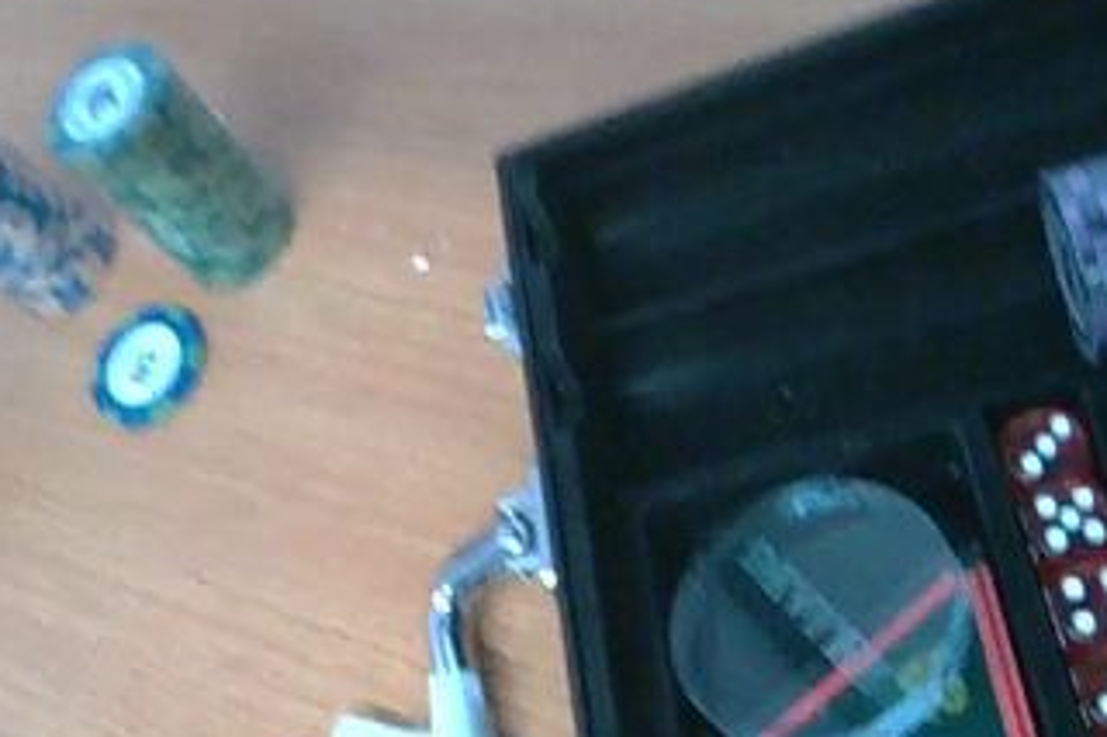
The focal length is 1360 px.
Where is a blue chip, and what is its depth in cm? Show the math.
Pixel: (157, 358)
Opposite edges: (103, 411), (196, 318)
Size in pixels = √((196 - 103)² + (411 - 318)²) = 132 px
Actual size ≈ 4.0 cm
Depth = focal length × actual size / size in pixels = 1360 × 4.0 / 132 = 41.2 cm
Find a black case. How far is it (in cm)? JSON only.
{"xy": [787, 271], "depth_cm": 30.6}
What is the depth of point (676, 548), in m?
0.302
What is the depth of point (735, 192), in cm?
33.7
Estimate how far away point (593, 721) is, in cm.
27.0
